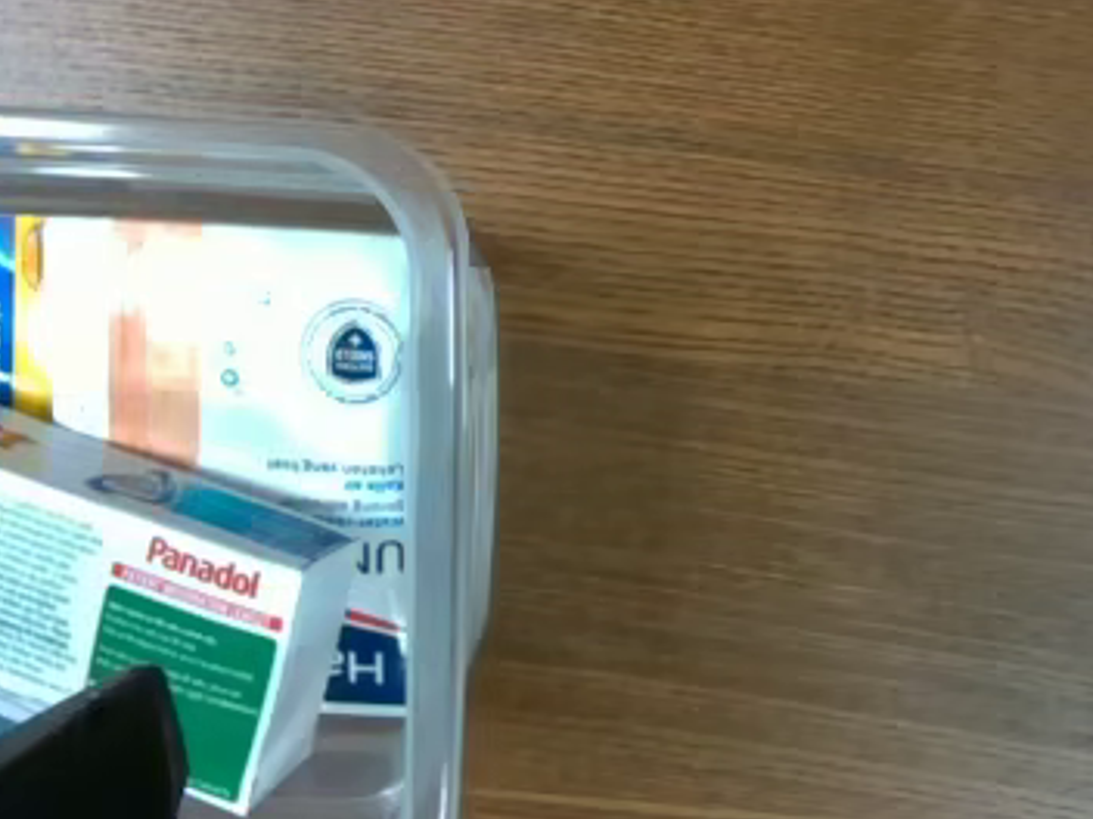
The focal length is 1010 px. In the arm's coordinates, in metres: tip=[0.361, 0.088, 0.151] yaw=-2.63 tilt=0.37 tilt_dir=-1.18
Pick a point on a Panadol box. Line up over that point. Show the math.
Panadol box: pixel (48, 572)
Spot straight below the gripper: (662, 446)
Gap right in the picture: about -0.114 m
Gap up in the picture: about -0.013 m
Picture right, in the arm's axes = (cos(yaw), sin(yaw)) = (cos(-2.63), sin(-2.63)) = (-0.872, -0.490)
Picture up, in the arm's axes = (-sin(yaw), cos(yaw)) = (0.490, -0.872)
Move = gap right * picture right + gap up * picture up = -0.114 * (-0.872, -0.490) + (-0.013) * (0.490, -0.872) = (0.093, 0.067) m
Target = tip + move = (0.361, 0.088) + (0.093, 0.067) = (0.454, 0.155) m
Length of the move = sqrt(0.093^2 + 0.067^2) = 0.115 m
Lined up before the move (within 0.02 m)? 0.115 >= 0.02, so no
